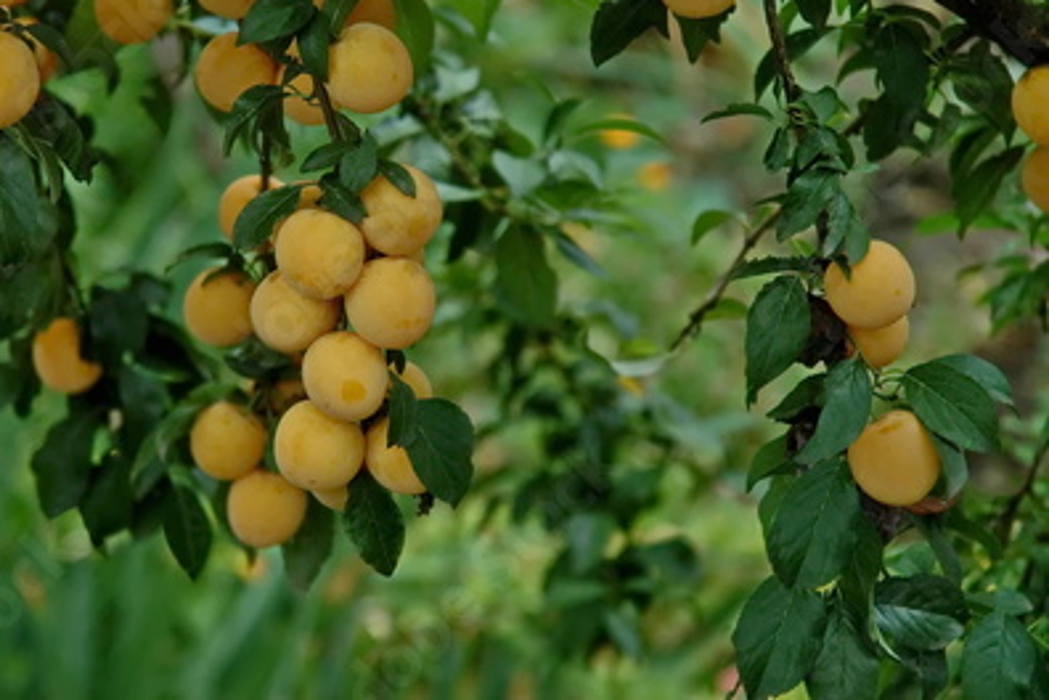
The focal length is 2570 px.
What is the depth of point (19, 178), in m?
0.81
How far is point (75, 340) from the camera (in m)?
1.01
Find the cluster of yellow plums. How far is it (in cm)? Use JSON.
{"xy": [324, 348], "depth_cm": 79.8}
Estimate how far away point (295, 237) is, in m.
0.79
